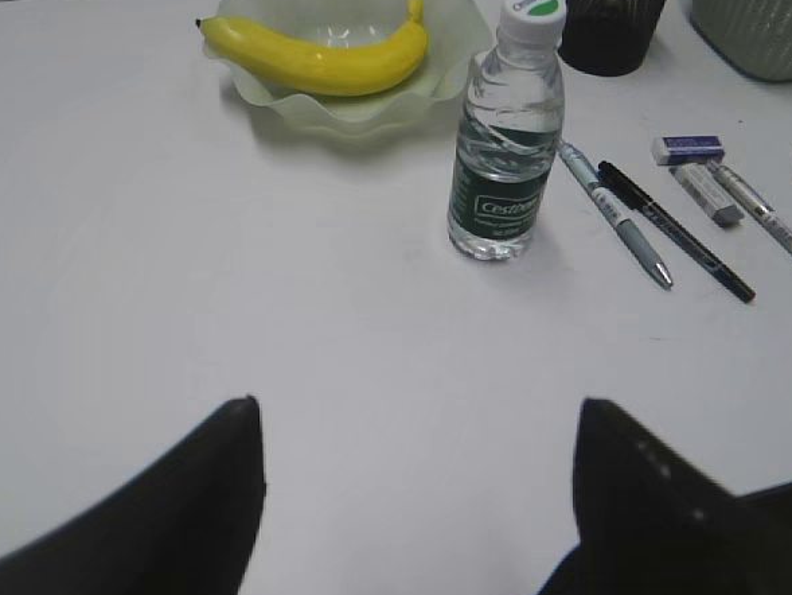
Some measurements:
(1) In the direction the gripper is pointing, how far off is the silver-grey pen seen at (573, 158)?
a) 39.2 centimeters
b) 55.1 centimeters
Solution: a) 39.2 centimeters
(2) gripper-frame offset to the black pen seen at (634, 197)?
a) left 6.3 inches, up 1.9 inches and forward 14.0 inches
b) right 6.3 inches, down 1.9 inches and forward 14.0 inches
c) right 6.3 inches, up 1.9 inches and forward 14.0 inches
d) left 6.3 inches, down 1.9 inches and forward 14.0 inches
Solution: b) right 6.3 inches, down 1.9 inches and forward 14.0 inches
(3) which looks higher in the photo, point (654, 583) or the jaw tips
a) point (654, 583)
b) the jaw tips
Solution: b) the jaw tips
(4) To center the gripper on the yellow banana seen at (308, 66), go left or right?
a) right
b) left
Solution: b) left
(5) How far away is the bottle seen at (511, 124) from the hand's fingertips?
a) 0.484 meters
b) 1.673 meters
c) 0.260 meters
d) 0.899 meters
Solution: c) 0.260 meters
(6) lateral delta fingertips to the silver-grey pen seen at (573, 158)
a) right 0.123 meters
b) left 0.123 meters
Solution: a) right 0.123 meters
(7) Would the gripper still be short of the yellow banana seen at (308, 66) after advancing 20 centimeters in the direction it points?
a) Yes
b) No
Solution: a) Yes
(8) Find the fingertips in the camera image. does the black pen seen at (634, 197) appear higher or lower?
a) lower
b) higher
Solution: b) higher
